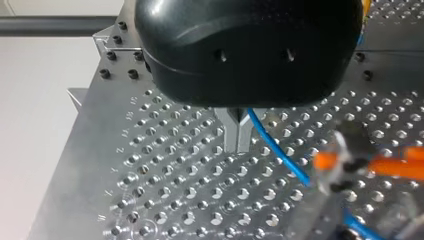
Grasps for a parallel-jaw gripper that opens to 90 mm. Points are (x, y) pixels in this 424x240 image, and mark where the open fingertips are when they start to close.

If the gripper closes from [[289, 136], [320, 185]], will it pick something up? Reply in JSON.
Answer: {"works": false, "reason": "slips"}

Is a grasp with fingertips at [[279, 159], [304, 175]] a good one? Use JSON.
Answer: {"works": false, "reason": "slips"}

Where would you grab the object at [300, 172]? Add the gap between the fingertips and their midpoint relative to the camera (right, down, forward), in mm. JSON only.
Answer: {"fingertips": [[280, 174], [301, 160]], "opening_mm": 23, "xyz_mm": [60, 30, 240]}

